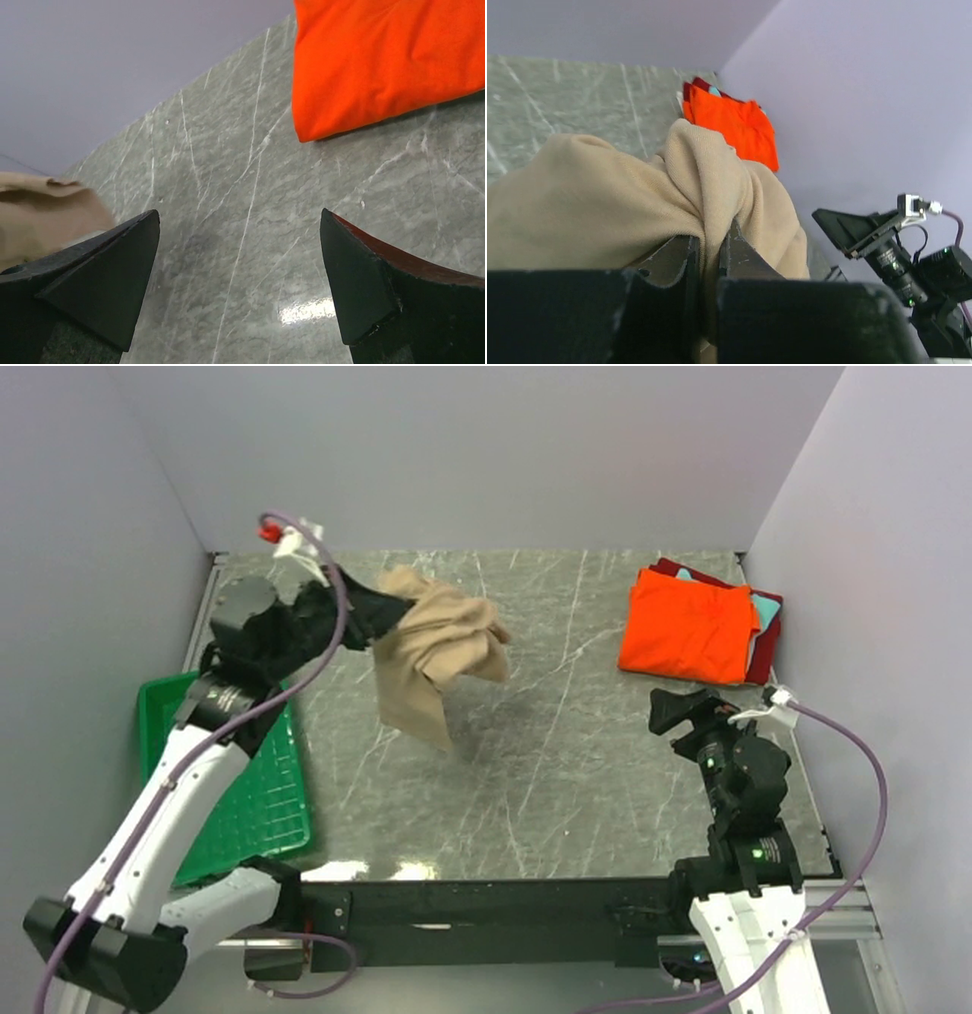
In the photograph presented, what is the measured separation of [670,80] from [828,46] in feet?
1.35

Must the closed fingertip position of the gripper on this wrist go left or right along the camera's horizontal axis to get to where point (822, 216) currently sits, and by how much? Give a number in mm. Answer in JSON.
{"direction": "right", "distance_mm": 157}

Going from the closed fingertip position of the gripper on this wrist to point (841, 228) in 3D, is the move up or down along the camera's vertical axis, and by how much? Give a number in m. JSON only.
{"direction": "down", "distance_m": 0.053}

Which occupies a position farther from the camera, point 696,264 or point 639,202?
point 639,202

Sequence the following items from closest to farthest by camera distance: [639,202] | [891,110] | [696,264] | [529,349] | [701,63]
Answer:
[529,349] → [696,264] → [639,202] → [891,110] → [701,63]

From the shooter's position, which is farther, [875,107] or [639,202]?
[875,107]

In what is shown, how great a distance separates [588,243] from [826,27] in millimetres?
796

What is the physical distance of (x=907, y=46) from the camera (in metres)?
0.64

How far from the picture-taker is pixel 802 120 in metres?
0.83

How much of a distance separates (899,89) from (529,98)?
75.3 centimetres

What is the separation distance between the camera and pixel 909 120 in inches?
26.34

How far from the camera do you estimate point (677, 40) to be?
0.73m

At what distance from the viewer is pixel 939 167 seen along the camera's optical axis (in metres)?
0.65

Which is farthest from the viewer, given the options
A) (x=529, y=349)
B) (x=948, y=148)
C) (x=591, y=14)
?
(x=948, y=148)

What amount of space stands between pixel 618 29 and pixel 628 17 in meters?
0.03

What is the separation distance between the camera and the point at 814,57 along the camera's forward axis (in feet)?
2.52

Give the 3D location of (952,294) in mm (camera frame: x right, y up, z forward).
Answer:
(323, -160, 424)

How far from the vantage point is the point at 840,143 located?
2.555 feet

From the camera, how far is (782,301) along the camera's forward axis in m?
0.03

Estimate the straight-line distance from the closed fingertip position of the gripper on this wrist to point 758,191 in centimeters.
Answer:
2.8

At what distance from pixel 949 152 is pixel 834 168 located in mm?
255

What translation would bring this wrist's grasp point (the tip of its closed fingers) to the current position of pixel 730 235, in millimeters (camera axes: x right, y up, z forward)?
(7, -1, -39)

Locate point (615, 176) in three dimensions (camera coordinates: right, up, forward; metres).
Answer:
(-0.046, 0.003, 0.121)

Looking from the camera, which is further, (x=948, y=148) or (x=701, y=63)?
(x=701, y=63)

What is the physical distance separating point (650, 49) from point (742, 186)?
67.9 cm

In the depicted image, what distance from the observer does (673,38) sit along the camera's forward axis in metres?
0.71

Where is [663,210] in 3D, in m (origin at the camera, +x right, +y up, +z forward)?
(-0.025, -0.010, 0.115)
